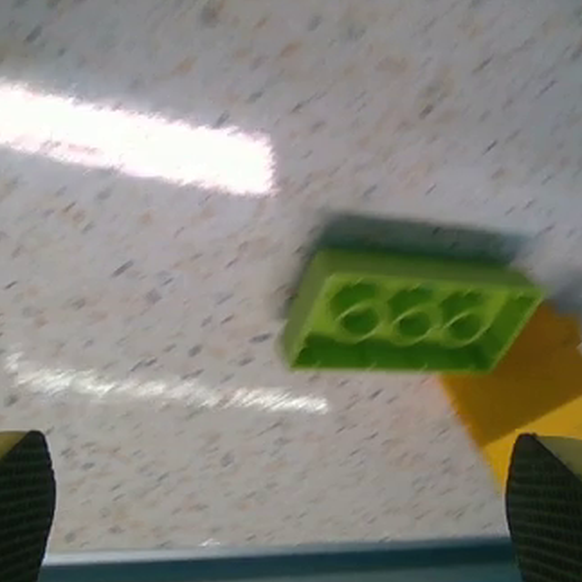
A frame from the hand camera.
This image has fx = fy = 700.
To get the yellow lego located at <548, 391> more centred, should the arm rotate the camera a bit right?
Yes
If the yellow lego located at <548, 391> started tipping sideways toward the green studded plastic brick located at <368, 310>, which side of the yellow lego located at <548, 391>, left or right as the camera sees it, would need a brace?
Left
